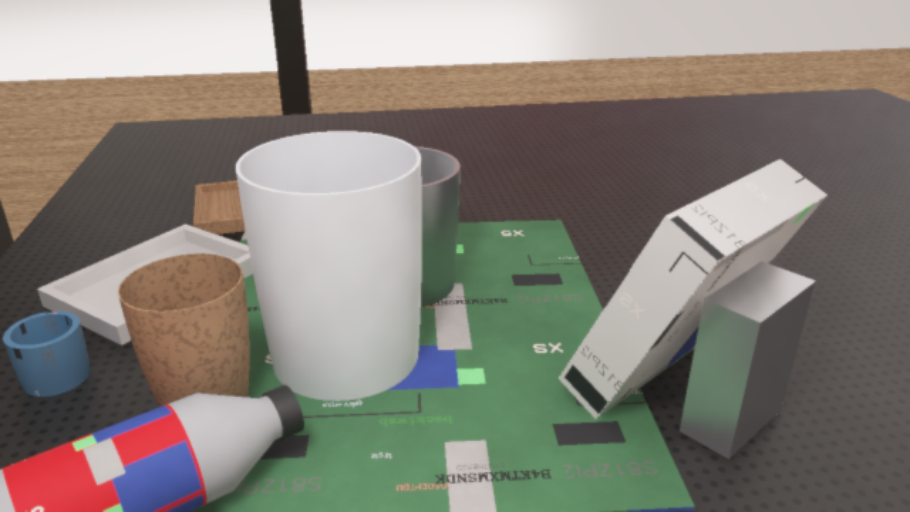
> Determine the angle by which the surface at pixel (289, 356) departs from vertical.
3 degrees
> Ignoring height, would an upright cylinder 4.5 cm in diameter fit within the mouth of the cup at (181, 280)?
yep
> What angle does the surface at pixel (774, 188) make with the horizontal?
24 degrees
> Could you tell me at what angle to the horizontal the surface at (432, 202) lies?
89 degrees
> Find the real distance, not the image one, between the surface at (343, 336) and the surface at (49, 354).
20.2 cm
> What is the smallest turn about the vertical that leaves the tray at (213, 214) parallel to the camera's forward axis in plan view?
16 degrees
